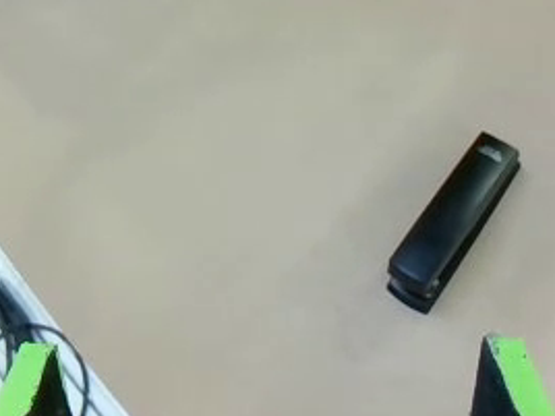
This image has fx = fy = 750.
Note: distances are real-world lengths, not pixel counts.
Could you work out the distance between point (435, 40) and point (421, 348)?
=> roughly 8.7 in
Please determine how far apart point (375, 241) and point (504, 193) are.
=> roughly 3.9 in
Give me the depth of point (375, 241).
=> roughly 20.3 in
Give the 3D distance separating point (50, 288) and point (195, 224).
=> roughly 5.7 in
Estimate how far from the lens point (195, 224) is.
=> roughly 22.7 in
